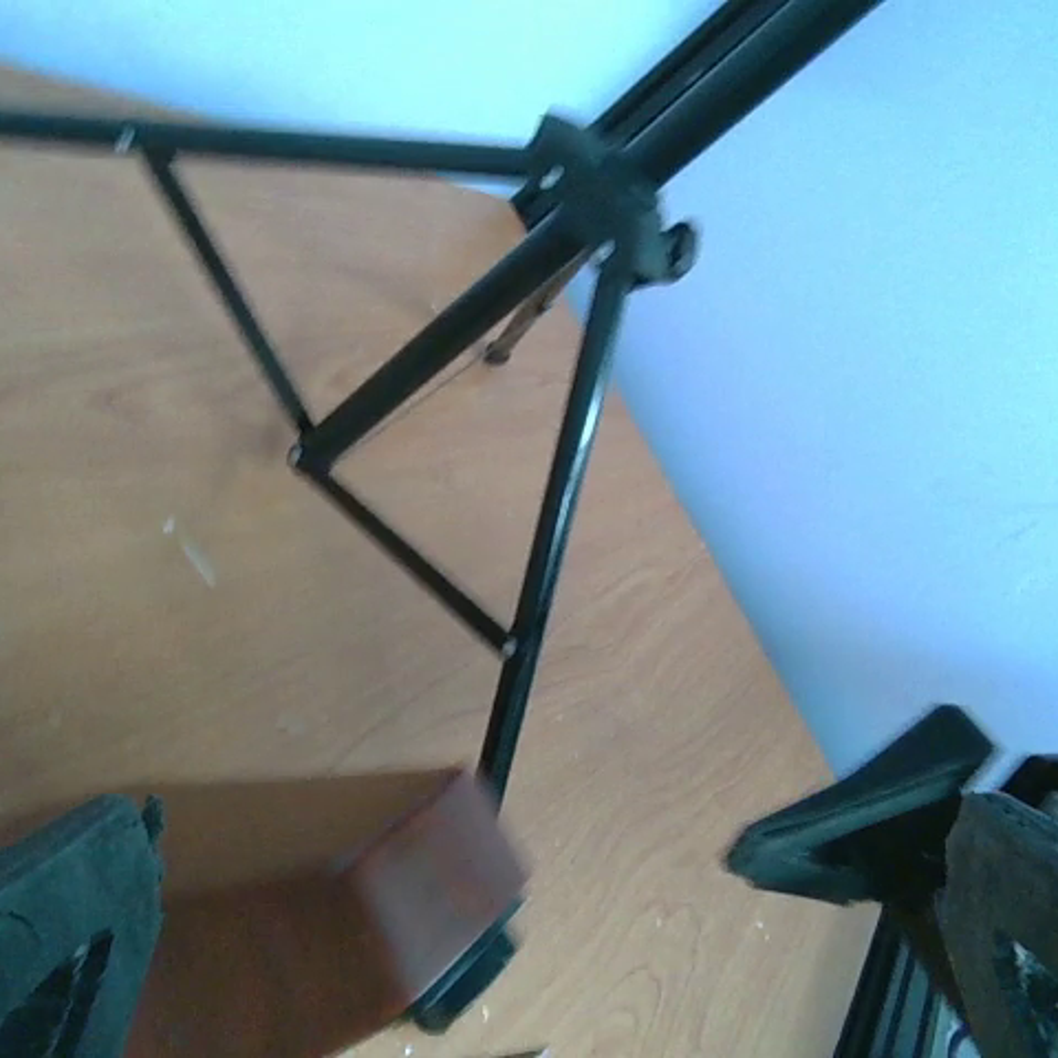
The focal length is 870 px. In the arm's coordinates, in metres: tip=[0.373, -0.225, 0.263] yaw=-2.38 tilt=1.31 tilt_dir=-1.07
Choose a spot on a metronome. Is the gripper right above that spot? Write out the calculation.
Metronome: at (422, 882)
Going straight down, the gripper lands: left of the picture
Offset right in the picture: about 0.017 m
Offset up in the picture: about 0.015 m
Picture right, in the arm's axes = (cos(yaw), sin(yaw)) = (cos(-2.38), sin(-2.38)) = (-0.724, -0.690)
Picture up, in the arm's axes = (-sin(yaw), cos(yaw)) = (0.690, -0.724)
Move = offset right * picture right + offset up * picture up = 0.017 * (-0.724, -0.690) + 0.015 * (0.690, -0.724) = (-0.002, -0.023) m
Goal = tip + move = (0.373, -0.225) + (-0.002, -0.023) = (0.371, -0.248) m
Distance to move = sqrt((-0.002)^2 + (-0.023)^2) = 0.023 m
Lined up (within 0.02 m)? 0.023 >= 0.02, so no
